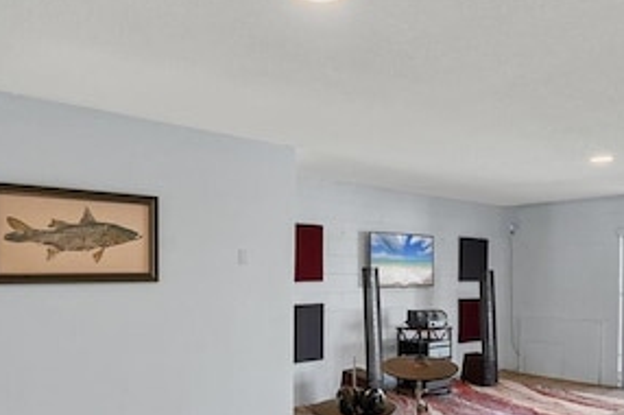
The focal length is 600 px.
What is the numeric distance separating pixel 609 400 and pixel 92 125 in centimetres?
571

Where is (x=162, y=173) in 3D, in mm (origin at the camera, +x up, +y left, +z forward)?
(194, 966, 4174)

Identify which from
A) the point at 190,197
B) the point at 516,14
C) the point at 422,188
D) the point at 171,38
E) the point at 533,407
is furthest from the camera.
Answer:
the point at 422,188

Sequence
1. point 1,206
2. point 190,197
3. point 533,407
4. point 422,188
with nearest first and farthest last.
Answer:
point 1,206 → point 190,197 → point 533,407 → point 422,188

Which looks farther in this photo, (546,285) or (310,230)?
(546,285)

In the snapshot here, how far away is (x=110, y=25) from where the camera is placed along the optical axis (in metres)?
2.61

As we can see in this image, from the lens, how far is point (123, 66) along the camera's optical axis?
310 centimetres

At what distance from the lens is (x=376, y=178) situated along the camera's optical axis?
6.31m

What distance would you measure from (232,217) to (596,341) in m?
5.22

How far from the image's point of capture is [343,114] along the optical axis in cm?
380

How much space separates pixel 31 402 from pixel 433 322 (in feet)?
14.4

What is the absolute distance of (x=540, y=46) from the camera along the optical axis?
2.58m

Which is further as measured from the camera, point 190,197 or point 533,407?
point 533,407

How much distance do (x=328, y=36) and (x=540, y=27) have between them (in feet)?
2.78

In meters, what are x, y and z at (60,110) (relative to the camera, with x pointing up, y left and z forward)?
(0.54, 1.46, 3.82)

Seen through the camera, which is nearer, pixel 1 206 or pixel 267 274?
pixel 1 206

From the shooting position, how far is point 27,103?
3.71 m

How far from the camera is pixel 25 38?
2802mm

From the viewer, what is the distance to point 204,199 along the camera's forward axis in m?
4.35

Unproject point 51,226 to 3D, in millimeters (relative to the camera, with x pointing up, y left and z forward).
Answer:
(-138, 1499, 3702)

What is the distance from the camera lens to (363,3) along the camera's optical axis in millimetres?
2259

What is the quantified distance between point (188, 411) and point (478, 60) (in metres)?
2.95

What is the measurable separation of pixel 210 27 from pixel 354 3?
631 mm
